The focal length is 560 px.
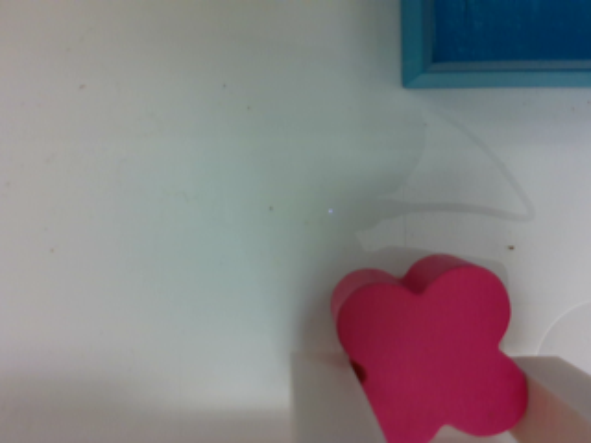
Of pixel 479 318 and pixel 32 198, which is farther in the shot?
pixel 32 198

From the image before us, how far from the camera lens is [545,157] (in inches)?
6.50

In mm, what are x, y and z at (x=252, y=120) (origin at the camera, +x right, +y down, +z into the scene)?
(-13, -28, 159)

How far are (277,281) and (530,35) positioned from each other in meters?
0.09

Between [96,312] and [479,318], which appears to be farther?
[96,312]

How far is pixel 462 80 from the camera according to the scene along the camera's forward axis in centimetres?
15.2

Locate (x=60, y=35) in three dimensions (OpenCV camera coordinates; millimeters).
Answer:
(-64, -50, 155)

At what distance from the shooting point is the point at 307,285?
0.16m

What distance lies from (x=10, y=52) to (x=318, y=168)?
0.09 metres

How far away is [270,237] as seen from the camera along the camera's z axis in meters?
0.16

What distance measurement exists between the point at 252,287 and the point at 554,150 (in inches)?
3.78

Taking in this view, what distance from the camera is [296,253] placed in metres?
0.16

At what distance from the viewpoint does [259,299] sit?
0.526 feet

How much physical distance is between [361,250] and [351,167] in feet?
0.08

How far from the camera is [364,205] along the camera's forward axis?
0.16 m

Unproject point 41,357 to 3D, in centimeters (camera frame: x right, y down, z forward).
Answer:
(-7.0, 3.8, 15.7)

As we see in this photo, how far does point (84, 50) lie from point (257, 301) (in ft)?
0.28

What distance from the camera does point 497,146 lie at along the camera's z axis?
6.46 inches

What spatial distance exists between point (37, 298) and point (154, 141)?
5.3 centimetres

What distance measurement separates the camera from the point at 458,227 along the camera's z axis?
16.4cm

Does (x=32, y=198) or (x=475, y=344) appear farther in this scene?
(x=32, y=198)
